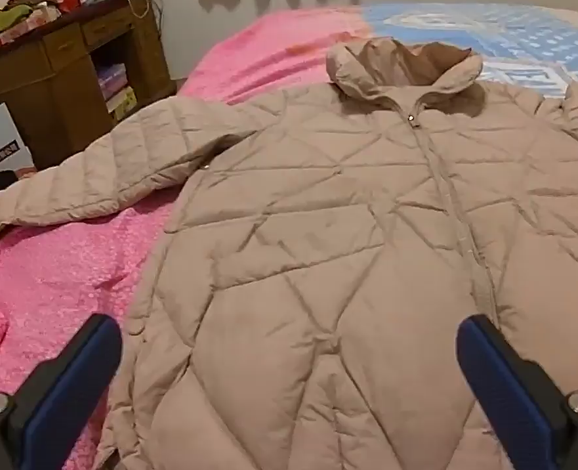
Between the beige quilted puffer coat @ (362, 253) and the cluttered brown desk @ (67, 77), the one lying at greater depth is the cluttered brown desk.
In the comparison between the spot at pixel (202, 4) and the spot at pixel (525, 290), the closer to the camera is the spot at pixel (525, 290).
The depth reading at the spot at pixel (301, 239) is 297 mm.
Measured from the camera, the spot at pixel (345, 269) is 269 mm away.
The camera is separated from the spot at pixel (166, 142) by 415 mm.
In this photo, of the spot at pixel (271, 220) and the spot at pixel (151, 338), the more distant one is the spot at pixel (271, 220).
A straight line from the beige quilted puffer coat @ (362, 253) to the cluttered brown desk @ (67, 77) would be 1606 mm long.
